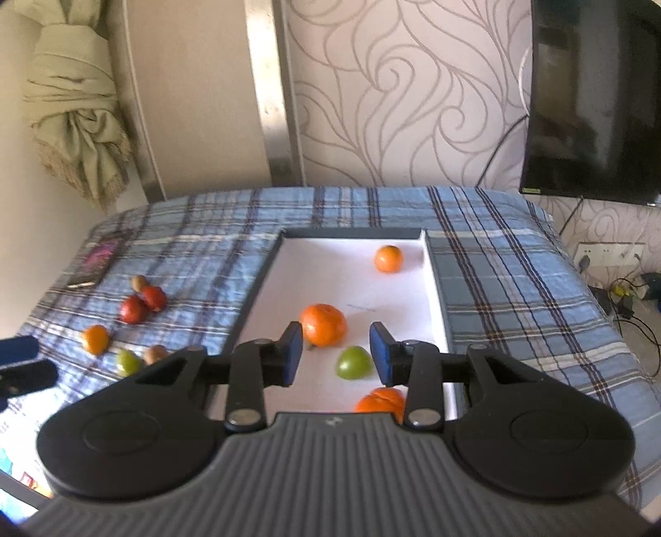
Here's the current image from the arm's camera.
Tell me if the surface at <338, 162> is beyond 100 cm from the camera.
No.

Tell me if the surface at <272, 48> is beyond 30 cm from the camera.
Yes.

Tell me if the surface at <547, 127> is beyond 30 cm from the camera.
Yes.

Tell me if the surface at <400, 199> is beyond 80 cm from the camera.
No.

